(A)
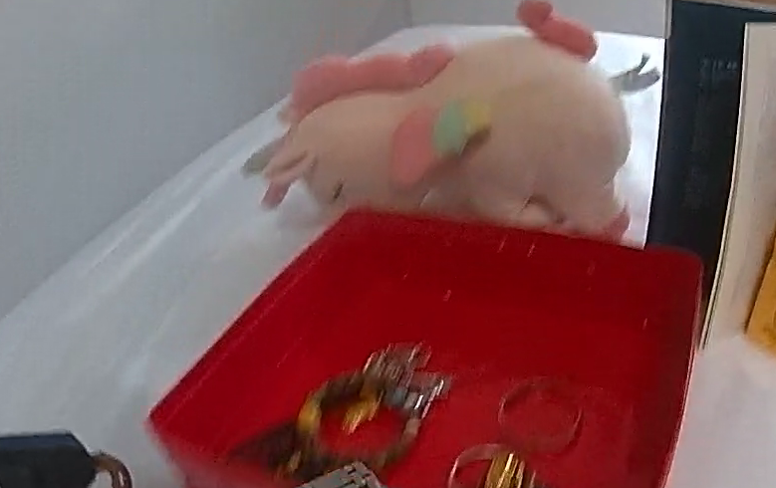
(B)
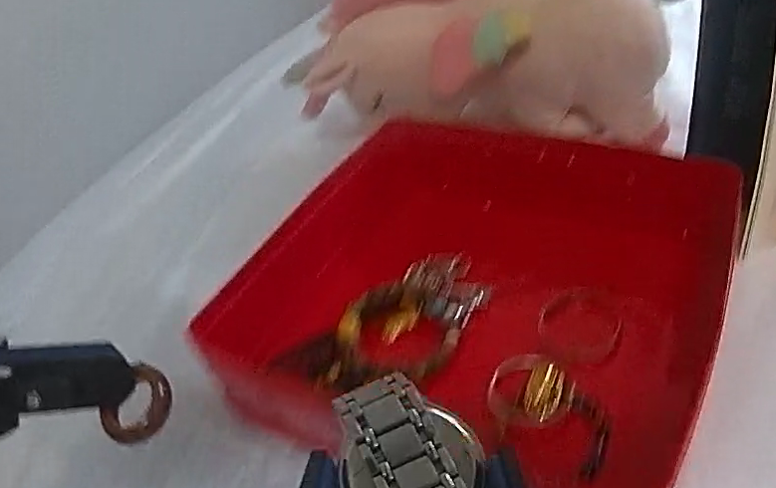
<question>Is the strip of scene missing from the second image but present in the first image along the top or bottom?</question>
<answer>Top</answer>
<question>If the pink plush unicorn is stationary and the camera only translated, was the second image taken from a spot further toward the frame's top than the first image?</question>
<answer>No</answer>
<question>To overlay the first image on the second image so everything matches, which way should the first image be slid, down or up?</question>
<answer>Up</answer>
